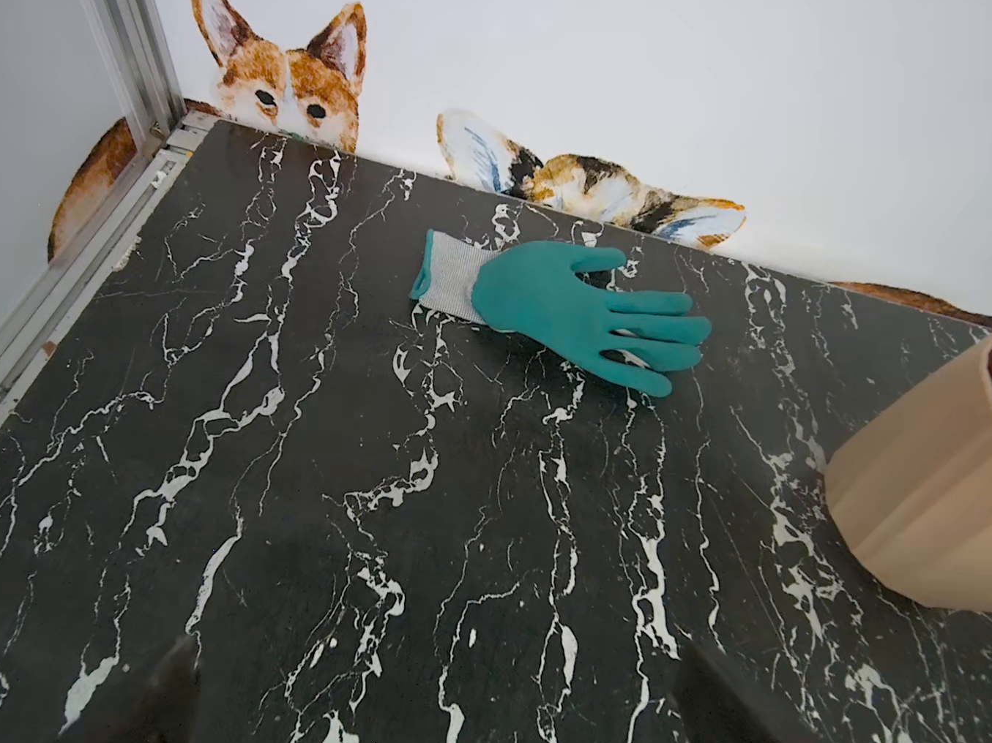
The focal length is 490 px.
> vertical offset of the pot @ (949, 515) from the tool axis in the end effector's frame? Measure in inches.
down: 3.2 in
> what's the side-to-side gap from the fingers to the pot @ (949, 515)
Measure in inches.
right: 10.4 in
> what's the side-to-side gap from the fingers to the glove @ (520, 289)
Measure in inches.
right: 2.2 in
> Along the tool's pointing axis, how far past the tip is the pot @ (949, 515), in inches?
5.4 in
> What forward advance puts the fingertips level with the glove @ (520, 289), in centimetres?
29.3 cm
